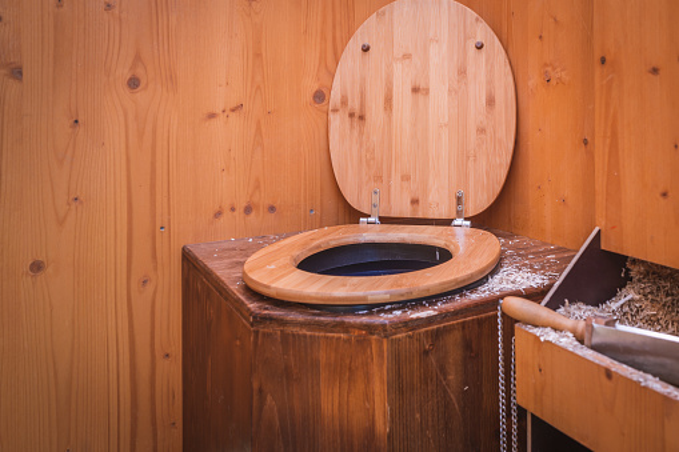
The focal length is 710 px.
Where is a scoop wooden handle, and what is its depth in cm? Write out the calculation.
Pixel: (540, 316)
Edges: (502, 302), (583, 331)
Span in the image = sqrt((583 - 502)^2 + (331 - 302)^2) = 86 px
True span ≈ 12.0 cm
Depth = focal length * true span / span in the image = 710 * 12.0 / 86 = 99.1 cm
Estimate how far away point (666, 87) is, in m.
1.093
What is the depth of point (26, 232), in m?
1.418
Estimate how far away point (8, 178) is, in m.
1.397
